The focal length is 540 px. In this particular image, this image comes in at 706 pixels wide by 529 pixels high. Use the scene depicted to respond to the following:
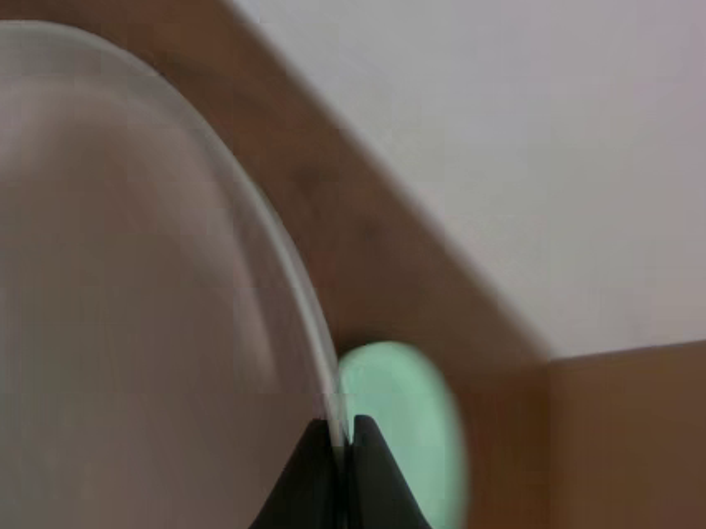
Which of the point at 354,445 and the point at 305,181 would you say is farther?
the point at 305,181

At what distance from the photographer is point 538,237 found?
57.1 cm

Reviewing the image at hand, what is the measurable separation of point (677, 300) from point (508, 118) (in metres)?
0.341

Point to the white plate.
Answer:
(58, 301)

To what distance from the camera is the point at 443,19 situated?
38.1cm

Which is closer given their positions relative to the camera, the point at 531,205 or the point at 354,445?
the point at 354,445

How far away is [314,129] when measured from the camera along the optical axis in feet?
1.466

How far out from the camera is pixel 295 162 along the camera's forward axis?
0.416m

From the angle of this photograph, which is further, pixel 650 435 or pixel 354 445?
pixel 650 435

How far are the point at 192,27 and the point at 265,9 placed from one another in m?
0.060

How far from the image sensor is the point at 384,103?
1.489 feet

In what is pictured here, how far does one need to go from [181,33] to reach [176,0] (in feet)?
0.084

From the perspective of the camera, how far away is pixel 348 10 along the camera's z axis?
1.267 ft

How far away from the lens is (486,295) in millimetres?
623

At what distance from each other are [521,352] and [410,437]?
0.273m

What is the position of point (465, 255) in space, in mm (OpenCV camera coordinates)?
(125, -10, 607)

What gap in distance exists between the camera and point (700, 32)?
1.199ft

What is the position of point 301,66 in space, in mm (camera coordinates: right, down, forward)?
(-42, -161, 436)
